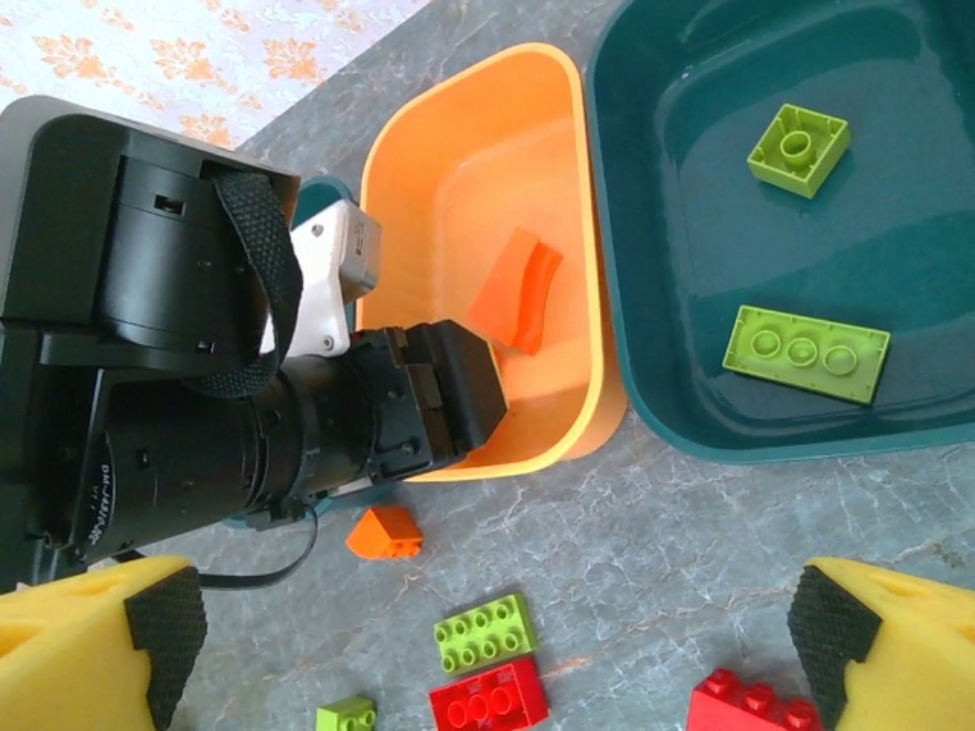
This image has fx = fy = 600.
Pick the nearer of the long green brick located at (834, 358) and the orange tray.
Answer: the long green brick
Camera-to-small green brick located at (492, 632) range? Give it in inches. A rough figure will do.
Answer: 13 inches
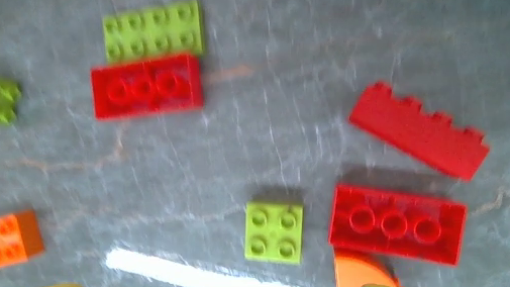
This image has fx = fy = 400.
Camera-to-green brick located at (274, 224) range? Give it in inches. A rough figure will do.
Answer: 9 inches
